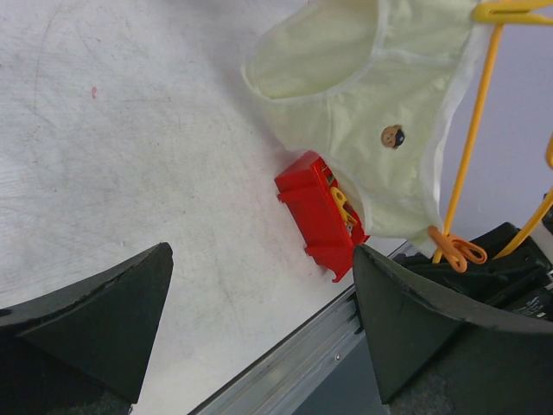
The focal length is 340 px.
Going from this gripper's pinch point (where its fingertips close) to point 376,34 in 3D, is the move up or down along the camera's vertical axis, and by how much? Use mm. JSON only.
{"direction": "up", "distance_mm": 167}

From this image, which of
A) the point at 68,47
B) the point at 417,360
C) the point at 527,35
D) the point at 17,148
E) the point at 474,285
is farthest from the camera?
the point at 527,35

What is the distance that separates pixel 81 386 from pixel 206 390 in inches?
12.26

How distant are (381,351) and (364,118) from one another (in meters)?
0.267

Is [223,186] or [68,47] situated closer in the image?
[68,47]

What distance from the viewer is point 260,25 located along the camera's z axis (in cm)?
47.5

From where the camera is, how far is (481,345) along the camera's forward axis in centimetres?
5.7

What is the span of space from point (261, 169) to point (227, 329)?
20.2 centimetres

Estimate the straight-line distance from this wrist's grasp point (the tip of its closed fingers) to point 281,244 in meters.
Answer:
0.308

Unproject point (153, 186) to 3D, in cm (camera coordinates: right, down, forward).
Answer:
(-12.1, -2.5, 33.8)

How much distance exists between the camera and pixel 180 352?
33.9 cm

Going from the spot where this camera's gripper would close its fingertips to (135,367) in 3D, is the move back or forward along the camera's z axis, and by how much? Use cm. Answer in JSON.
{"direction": "back", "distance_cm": 4.0}

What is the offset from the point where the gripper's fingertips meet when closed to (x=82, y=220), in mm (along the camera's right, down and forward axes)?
(-160, -9, 141)

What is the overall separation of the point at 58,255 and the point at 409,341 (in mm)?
283

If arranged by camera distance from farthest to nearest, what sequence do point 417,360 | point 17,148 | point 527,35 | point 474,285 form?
1. point 527,35
2. point 474,285
3. point 17,148
4. point 417,360

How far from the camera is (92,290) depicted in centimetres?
9.0

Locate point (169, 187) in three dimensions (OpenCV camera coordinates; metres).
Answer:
(-0.108, -0.025, 0.351)

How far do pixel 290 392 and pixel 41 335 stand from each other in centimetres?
43.3

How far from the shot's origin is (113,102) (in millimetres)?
320

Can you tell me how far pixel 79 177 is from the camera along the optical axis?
0.958 ft

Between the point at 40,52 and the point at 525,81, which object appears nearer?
the point at 40,52

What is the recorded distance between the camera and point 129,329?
0.345 feet

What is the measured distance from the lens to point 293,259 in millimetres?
469

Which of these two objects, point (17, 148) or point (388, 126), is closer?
point (17, 148)

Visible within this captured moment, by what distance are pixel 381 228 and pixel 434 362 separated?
317 mm

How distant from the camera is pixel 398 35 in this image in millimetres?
281

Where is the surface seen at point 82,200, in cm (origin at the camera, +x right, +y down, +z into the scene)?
(-16.6, -1.0, 29.2)
